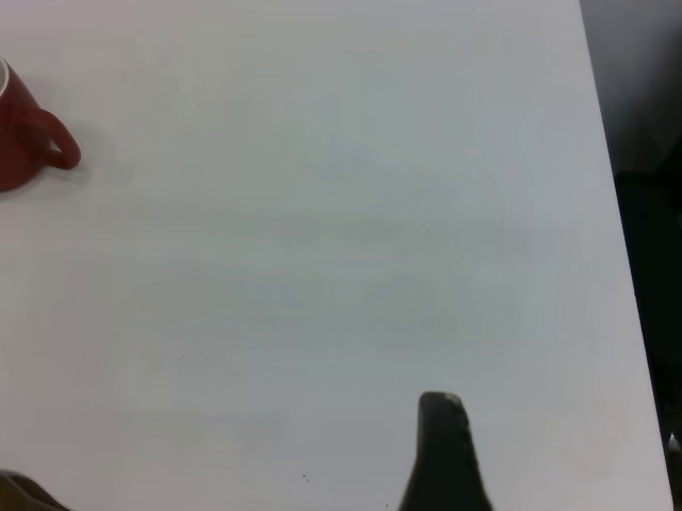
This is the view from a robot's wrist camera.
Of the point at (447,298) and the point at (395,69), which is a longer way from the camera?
the point at (395,69)
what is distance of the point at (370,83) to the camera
approximately 24.6in
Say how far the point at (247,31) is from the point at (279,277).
approximately 11.1in
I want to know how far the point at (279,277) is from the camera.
approximately 20.5in
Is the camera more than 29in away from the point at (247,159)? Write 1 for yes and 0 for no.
0
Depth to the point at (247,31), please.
approximately 25.8in
